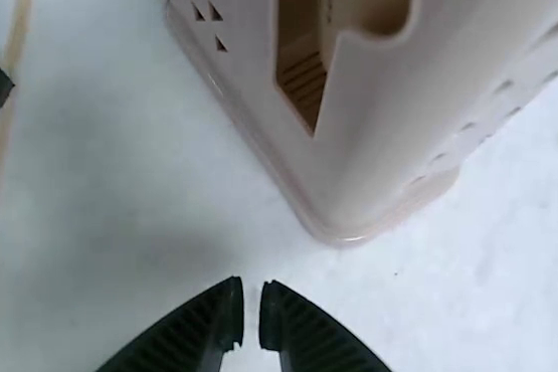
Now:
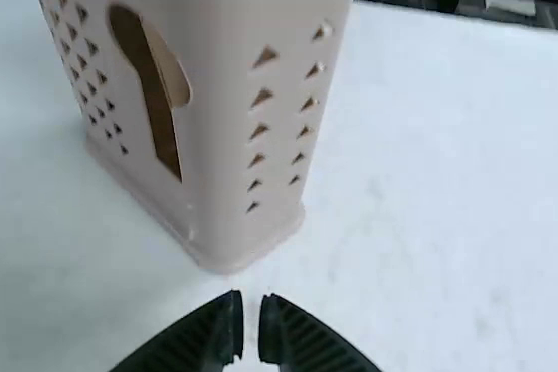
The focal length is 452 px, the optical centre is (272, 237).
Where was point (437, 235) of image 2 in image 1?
out of view
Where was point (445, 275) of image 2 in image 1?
out of view
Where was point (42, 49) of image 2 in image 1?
out of view
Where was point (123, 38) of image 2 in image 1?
out of view
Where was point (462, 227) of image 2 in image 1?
out of view
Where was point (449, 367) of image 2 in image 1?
out of view
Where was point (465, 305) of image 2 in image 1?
out of view
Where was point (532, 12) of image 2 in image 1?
out of view
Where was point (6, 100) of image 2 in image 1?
out of view
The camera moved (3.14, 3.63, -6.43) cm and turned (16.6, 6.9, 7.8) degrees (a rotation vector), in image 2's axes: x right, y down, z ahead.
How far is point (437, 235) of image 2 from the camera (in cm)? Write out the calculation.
Same point in image 1: out of view, so can't triangulate
Estimated depth ≈ 25.4 cm
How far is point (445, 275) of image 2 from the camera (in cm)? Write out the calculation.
Same point in image 1: out of view, so can't triangulate
Estimated depth ≈ 23.9 cm
